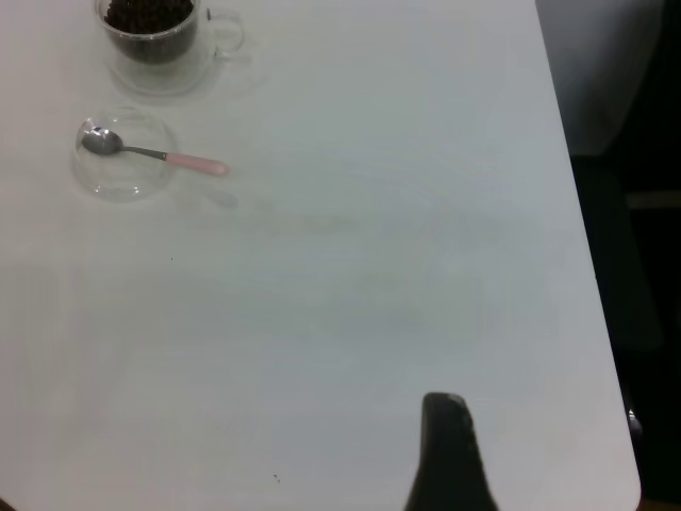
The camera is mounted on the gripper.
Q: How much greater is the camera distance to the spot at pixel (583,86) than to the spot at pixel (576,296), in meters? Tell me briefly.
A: Roughly 0.479 meters farther from the camera.
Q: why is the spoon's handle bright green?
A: it isn't, the handle is pink
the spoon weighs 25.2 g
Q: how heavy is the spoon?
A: 25.2 g
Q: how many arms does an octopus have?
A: eight
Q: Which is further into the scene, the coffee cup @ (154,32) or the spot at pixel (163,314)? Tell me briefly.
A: That's the coffee cup @ (154,32).
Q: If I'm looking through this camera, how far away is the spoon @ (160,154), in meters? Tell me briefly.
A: It's 0.553 meters away.
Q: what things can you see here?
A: there's a glass cup with dark brown stuff in it, a small clear dish, a spoon and a white table, plus a dark gripper tip at the bottom edge.
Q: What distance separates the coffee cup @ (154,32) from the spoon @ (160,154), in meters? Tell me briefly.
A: Straight line: 0.107 meters.
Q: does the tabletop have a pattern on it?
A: no, it's mostly plain white with a few tiny dark specks.
